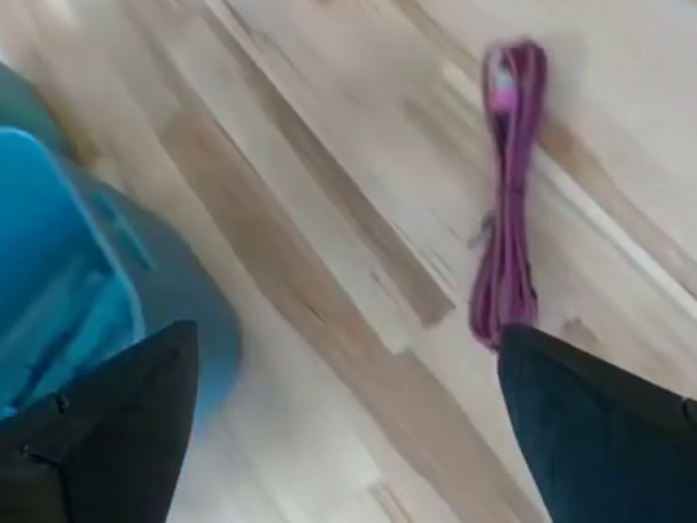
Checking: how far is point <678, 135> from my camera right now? 0.308 m.
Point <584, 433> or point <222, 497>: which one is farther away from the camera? Point <222, 497>.
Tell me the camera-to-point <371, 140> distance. 0.365 m.
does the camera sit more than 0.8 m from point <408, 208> No.
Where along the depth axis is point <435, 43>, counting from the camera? 0.360 m.
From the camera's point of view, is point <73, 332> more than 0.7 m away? No.
